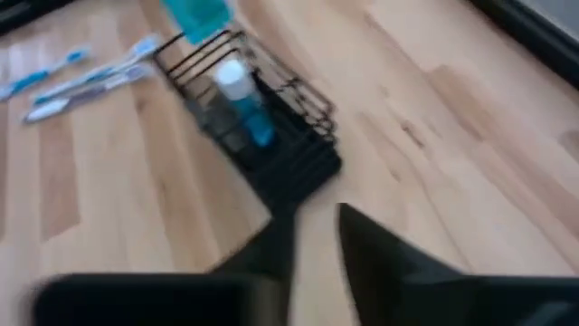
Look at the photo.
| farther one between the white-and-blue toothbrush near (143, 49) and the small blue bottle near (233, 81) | The white-and-blue toothbrush. |
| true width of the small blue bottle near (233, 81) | 0.024 meters. |
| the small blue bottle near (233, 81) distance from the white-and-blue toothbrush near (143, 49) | 0.261 meters. |
